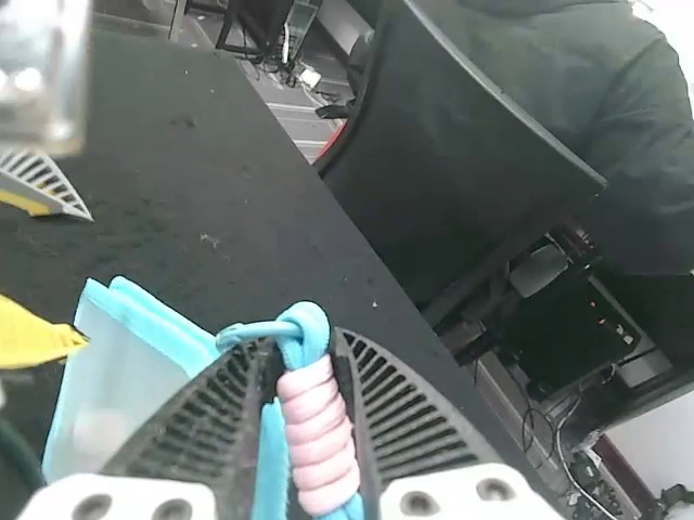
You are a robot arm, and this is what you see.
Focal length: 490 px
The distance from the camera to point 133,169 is 48.7 cm.
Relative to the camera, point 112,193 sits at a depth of 45.6 cm.
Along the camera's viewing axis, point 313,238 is 54.4 cm out.
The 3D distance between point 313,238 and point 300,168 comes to 11.7 cm.
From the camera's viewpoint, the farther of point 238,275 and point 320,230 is point 320,230.
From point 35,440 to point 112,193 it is 23.2 cm.
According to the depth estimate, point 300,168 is 61.5 cm from the camera.
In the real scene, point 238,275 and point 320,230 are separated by 13.0 cm, point to point.
